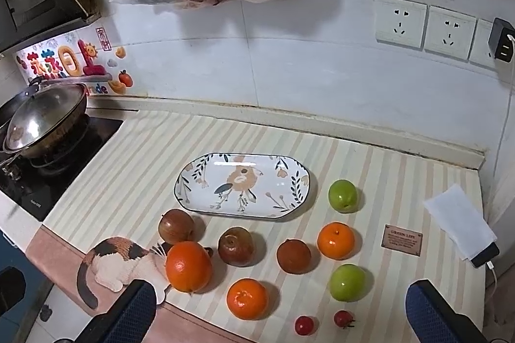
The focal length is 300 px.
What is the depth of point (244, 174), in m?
0.635
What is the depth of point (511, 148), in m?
0.490
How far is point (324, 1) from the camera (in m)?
0.458
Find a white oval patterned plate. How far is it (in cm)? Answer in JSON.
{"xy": [235, 184], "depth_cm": 61.9}
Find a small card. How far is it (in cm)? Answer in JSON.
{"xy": [400, 239], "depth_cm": 51.3}
